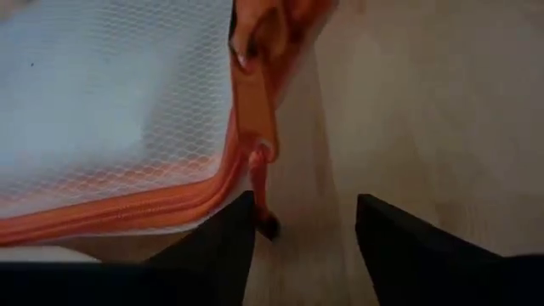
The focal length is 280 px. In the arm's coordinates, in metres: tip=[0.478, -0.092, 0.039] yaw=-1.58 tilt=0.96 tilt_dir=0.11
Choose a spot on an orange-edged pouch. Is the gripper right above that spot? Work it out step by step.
Orange-edged pouch: at (161, 136)
Where the gripper would land: (305, 231)
Offset right in the image ~ -0.072 m
Offset up in the image ~ 0.046 m
Image right, in the arm's axes = (cos(yaw), sin(yaw)) = (cos(-1.58), sin(-1.58)) = (-0.009, -1.000)
Image up, in the arm's axes = (-sin(yaw), cos(yaw)) = (1.000, -0.009)
Move = offset right * image right + offset up * image up = -0.072 * (-0.009, -1.000) + 0.046 * (1.000, -0.009) = (0.047, 0.072) m
New position = tip + move = (0.478, -0.092) + (0.047, 0.072) = (0.525, -0.020) m
Length of the move = sqrt(0.047**2 + 0.072**2) = 0.086 m
Lined up (within 0.02 m)? 0.086 >= 0.02, so no
